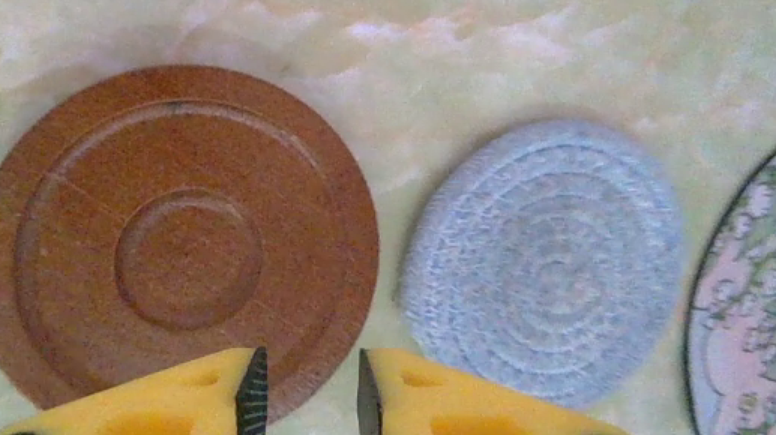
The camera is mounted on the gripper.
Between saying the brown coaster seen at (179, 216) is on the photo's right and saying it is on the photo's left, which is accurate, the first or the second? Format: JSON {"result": "the second"}
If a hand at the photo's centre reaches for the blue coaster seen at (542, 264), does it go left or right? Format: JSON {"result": "right"}
